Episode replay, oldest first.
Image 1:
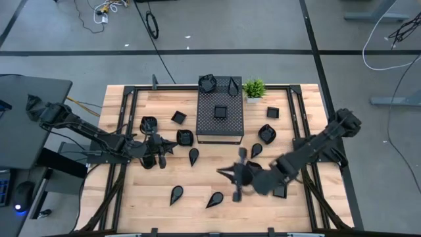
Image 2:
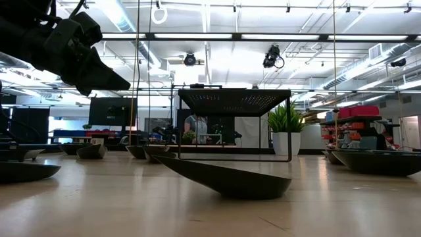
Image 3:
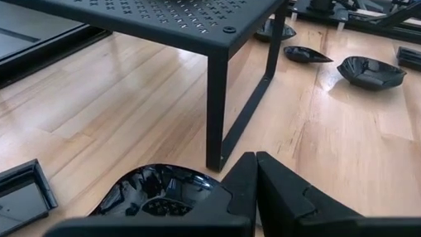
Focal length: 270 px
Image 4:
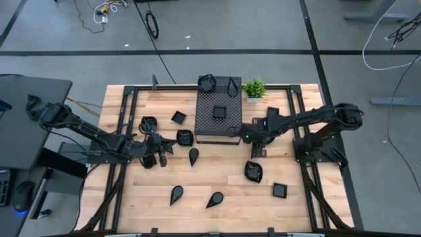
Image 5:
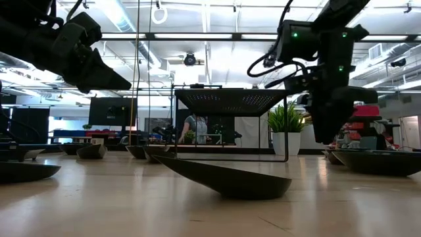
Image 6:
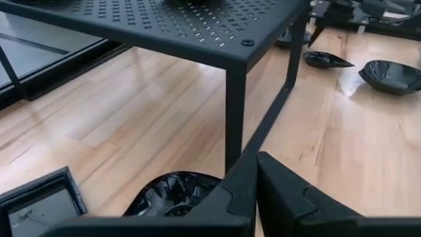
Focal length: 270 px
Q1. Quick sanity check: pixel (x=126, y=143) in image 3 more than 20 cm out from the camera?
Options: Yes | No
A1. Yes

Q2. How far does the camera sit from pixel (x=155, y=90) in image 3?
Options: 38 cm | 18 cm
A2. 38 cm

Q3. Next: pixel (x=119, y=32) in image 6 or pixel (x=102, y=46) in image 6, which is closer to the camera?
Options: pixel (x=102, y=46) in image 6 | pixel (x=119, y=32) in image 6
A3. pixel (x=119, y=32) in image 6

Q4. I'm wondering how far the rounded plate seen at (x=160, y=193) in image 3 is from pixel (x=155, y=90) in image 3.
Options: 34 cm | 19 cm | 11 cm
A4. 19 cm

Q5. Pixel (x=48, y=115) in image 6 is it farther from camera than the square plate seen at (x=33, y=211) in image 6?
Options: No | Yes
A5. Yes

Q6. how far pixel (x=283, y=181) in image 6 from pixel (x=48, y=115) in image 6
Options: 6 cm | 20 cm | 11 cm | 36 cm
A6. 36 cm

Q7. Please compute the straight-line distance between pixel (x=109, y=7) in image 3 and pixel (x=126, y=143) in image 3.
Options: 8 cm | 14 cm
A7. 14 cm

